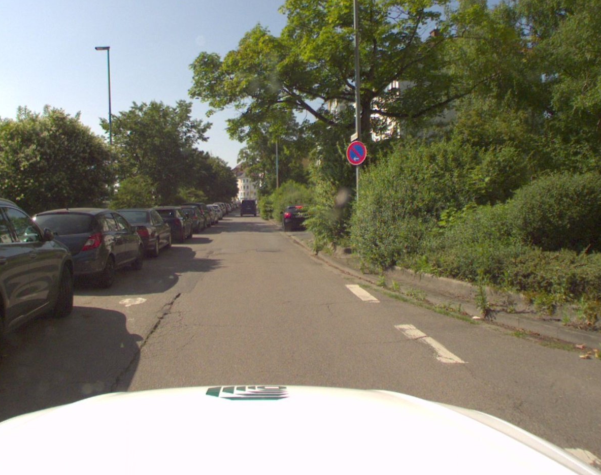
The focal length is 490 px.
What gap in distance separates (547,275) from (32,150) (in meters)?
10.8

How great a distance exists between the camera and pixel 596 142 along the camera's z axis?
67.8 ft

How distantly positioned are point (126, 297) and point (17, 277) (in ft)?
11.4

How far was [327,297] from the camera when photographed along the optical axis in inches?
316

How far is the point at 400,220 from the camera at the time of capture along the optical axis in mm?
10184

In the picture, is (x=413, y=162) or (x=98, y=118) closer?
(x=413, y=162)

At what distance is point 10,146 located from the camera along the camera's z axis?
36.8 feet

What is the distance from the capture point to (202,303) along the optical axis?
7.49m

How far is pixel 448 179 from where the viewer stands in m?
9.76

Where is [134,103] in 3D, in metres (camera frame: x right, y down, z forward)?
(-10.05, -7.92, 27.94)

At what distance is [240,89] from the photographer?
13.8 metres

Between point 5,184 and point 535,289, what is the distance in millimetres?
10994

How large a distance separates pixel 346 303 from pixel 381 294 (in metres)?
1.10

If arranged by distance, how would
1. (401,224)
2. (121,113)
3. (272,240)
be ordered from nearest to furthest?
(401,224) → (272,240) → (121,113)

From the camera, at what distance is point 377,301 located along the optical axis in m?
7.72

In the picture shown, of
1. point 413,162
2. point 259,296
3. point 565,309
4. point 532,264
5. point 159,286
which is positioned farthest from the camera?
point 413,162

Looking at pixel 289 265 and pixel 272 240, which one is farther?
pixel 272 240

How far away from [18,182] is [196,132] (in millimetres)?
20862

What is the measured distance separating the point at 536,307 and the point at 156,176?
25815 mm

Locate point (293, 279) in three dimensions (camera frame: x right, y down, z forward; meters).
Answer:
(-0.21, 0.81, 9.86)

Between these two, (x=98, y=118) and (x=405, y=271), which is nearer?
(x=405, y=271)

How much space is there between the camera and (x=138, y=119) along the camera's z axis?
2951 centimetres

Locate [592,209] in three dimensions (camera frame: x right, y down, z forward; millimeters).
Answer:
(3814, -406, 7129)
